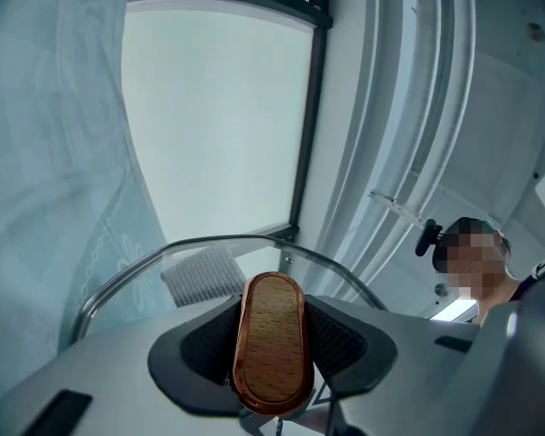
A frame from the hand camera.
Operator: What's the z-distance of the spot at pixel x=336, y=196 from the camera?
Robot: roughly 117.1 cm
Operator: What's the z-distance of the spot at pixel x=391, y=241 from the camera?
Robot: roughly 98.7 cm
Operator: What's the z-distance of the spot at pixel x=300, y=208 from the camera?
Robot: roughly 148.6 cm
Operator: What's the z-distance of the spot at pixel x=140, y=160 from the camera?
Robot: roughly 66.6 cm
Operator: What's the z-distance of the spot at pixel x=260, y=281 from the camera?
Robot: roughly 10.0 cm
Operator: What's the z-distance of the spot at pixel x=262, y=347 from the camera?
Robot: roughly 7.4 cm
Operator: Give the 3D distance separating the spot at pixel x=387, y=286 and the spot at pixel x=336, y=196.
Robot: roughly 211.2 cm
